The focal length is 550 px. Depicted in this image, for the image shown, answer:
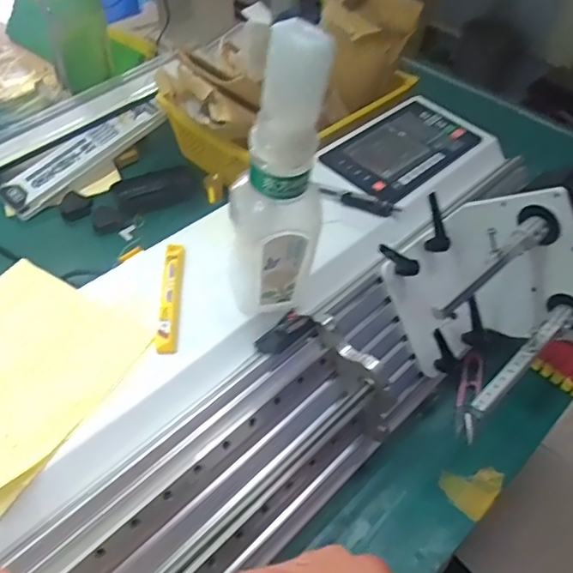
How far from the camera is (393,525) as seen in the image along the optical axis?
45.3 cm

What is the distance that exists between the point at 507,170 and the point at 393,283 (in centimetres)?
25.8

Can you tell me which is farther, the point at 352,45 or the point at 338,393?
the point at 352,45

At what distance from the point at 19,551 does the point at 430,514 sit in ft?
1.04

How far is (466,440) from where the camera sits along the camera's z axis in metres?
0.53

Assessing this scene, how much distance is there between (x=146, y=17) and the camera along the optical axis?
0.90m

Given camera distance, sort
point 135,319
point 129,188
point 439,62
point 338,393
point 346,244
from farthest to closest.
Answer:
point 439,62 → point 129,188 → point 346,244 → point 338,393 → point 135,319

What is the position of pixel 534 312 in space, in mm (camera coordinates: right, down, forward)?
(227, 24, 500)

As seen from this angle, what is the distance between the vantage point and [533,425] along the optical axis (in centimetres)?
55.3

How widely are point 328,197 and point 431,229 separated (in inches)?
3.95

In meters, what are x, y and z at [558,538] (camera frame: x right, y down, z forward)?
(0.724, 0.670, 1.454)

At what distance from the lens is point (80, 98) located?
801mm

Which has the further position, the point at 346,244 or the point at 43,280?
the point at 346,244

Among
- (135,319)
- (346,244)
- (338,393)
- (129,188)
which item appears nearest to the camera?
(135,319)

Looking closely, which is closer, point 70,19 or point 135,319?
point 135,319

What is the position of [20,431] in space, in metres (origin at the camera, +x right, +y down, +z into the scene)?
(-0.170, 0.092, 0.348)

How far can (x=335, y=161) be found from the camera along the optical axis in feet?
1.77

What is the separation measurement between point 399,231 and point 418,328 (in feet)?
0.31

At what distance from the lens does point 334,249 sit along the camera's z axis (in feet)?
1.76

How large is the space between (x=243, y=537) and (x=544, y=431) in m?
0.34

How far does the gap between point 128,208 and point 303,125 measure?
42.9cm

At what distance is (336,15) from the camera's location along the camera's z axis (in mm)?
708

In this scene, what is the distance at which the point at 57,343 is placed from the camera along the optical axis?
393 mm
